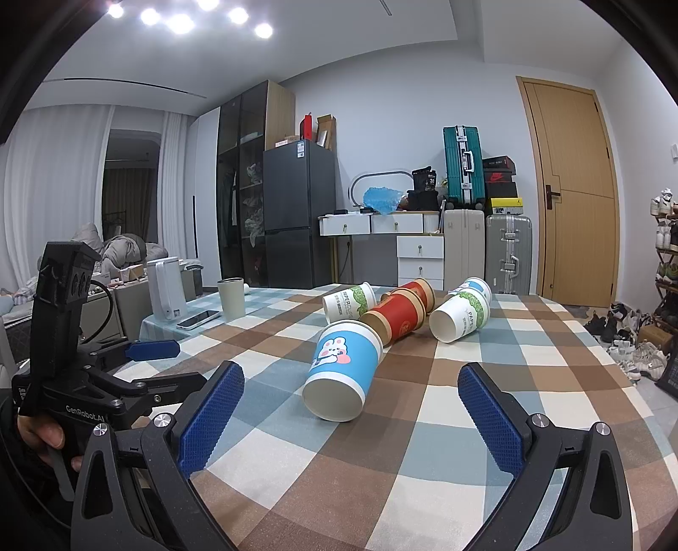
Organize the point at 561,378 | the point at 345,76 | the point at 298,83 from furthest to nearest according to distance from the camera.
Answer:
the point at 298,83 → the point at 345,76 → the point at 561,378

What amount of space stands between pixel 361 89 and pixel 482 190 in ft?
5.631

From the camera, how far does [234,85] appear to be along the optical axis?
2.102 m

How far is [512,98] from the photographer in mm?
1660

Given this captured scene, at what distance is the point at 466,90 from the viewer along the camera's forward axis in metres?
1.796

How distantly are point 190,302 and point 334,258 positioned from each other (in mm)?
1576

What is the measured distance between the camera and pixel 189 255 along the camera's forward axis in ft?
9.385

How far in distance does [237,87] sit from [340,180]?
6.045 ft

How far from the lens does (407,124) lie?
2088mm

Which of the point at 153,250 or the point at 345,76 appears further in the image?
the point at 345,76

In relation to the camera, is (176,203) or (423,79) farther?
(176,203)

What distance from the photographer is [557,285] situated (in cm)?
192.0

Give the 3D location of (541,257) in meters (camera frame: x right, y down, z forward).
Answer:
(1.802, -0.325, 1.944)

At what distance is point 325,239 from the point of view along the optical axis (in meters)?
2.330

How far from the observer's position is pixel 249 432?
0.195 m

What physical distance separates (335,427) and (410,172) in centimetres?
234.6

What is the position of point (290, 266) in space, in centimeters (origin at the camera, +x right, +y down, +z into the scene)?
(-52.5, -23.0, 224.3)

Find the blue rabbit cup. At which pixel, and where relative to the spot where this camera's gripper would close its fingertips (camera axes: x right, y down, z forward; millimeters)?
(344, 367), offset (-6, 26, 82)
